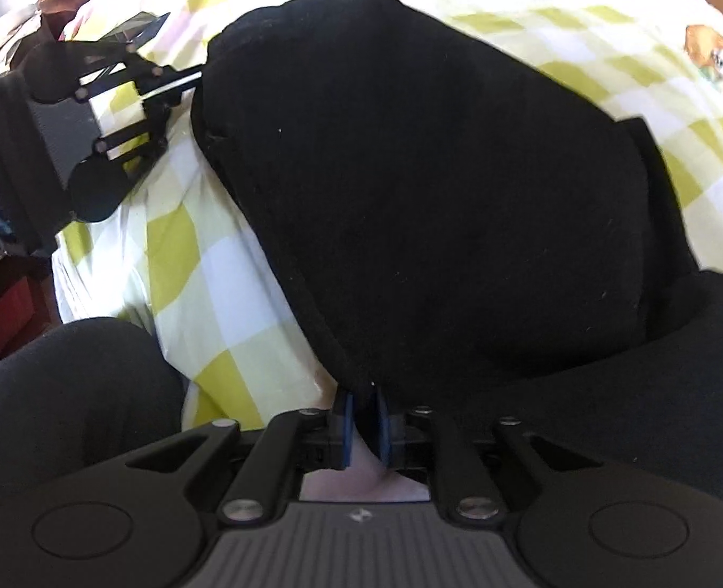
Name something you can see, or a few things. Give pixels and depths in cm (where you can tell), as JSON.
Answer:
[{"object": "black pants", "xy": [428, 196], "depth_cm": 17.6}, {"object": "dark-clothed knee", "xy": [61, 383]}, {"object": "yellow-and-white checked bedsheet", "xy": [189, 255], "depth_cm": 19.4}]

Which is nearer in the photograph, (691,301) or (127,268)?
(691,301)

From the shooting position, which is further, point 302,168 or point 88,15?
point 88,15

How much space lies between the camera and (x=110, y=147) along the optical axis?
184 millimetres

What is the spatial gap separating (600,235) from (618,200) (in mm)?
27

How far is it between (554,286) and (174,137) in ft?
0.76

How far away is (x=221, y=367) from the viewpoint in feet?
0.56

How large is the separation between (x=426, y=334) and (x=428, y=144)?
91 millimetres

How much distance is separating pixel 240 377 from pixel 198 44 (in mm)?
302

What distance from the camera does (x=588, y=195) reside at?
172 mm

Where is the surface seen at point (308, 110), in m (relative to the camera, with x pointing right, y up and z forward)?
(-0.026, 0.091, 0.179)

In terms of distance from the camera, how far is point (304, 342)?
0.17 metres

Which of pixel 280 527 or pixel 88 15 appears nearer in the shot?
pixel 280 527

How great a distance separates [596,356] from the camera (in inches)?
6.30

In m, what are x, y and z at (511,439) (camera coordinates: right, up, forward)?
(0.032, -0.031, 0.076)

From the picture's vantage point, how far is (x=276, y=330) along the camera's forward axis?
17.4cm

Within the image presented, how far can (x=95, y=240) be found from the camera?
0.760 feet

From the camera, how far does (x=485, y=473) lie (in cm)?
6.5
